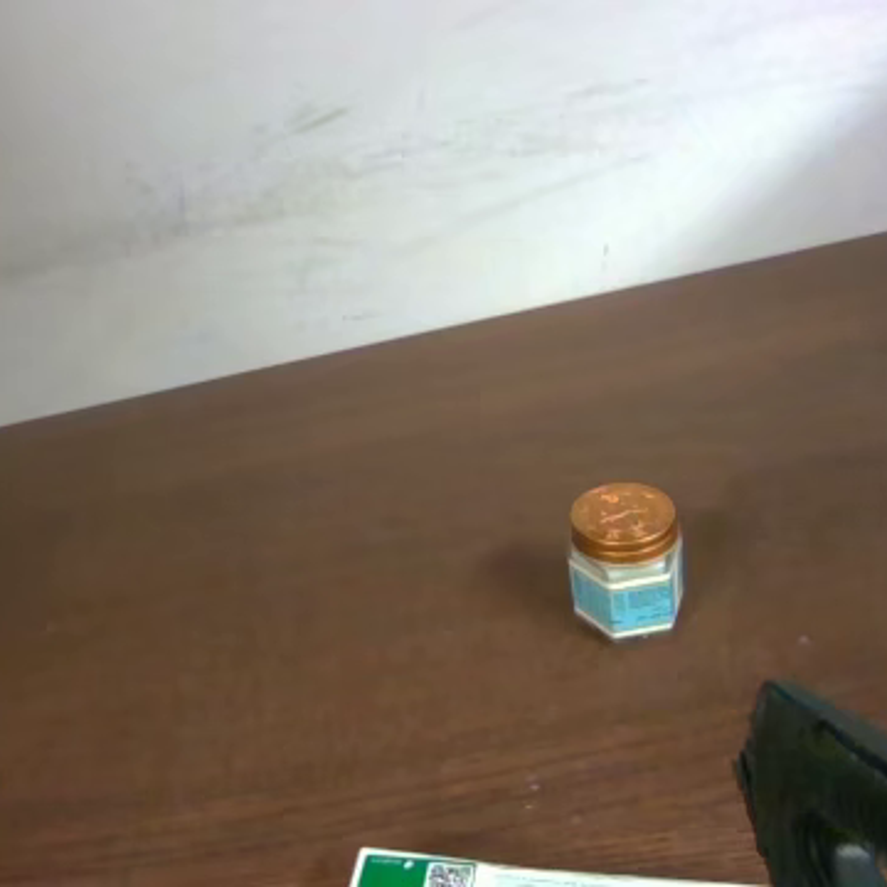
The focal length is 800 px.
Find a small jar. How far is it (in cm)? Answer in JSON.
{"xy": [627, 577], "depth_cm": 30.0}
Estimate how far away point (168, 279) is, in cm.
60.4
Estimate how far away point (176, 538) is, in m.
0.458
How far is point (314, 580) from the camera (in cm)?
39.9
